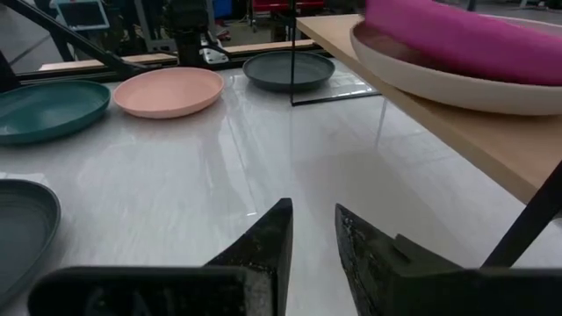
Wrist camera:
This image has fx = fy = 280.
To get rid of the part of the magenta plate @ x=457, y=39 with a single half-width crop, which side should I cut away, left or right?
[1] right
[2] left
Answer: 1
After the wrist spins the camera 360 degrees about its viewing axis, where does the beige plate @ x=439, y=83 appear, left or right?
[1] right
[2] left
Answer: 1
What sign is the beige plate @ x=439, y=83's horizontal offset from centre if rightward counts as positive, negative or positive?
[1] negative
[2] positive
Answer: 2
